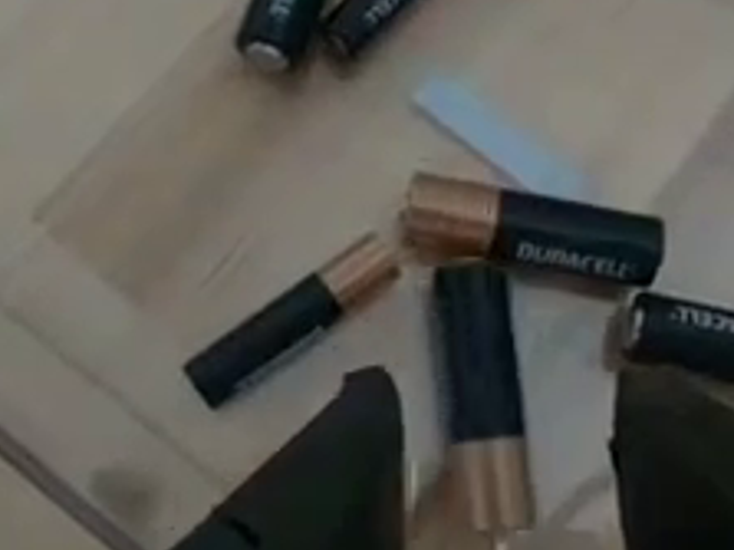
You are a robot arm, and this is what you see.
Comparing the spot at <367, 495> with the spot at <699, 64>, the object at greater depth is the spot at <699, 64>.
The z-distance from the camera to the spot at <508, 472> is 20.1 centimeters.
The distance from the camera to the spot at <70, 202> is 21.3 centimeters.
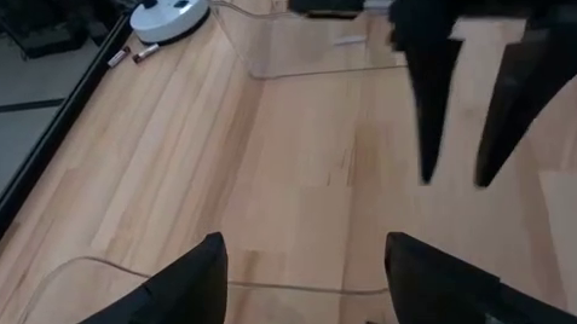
Comparing the spot at <310, 227> with the spot at <23, 58>, the object at greater depth is the spot at <23, 58>.
The z-distance from the camera to the spot at <446, 203> is 30.9 centimeters.
The distance from the camera to the spot at <362, 6> is 16.8 centimeters.
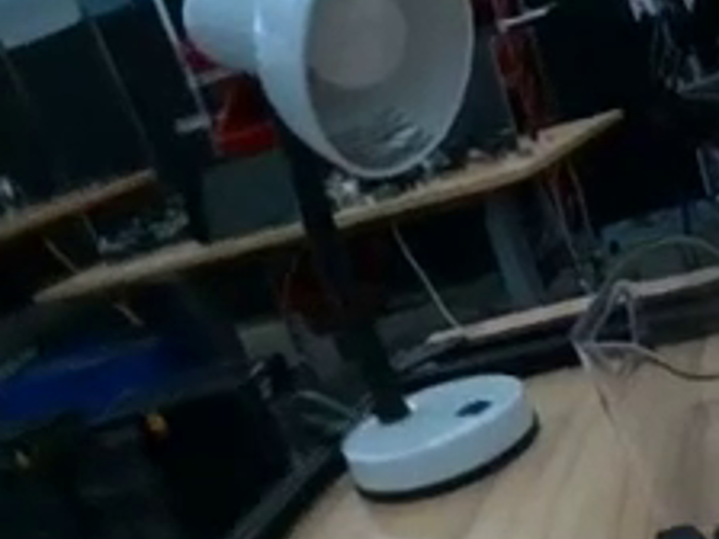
Comparing the spot at <69, 52> with the spot at <20, 399>, the object at greater depth is the spot at <69, 52>.
The z-distance from the camera to the spot at <69, 155> is 473.5 centimeters.
The distance from the camera to the spot at <717, 373> is 42.4 centimeters.
